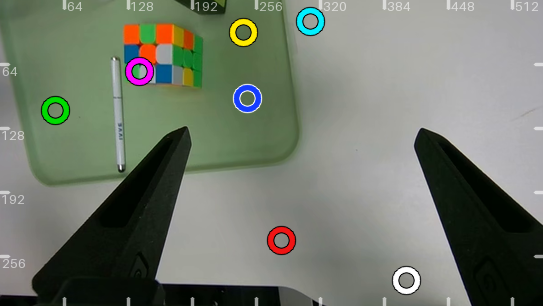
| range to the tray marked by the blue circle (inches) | 12.9 |
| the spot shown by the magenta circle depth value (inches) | 11.5 |
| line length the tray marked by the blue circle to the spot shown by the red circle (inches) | 6.4 |
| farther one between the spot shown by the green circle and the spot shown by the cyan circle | spot shown by the green circle |
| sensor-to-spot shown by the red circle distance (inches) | 13.0 |
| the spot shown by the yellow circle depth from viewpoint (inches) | 12.7 |
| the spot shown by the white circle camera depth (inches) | 11.7 |
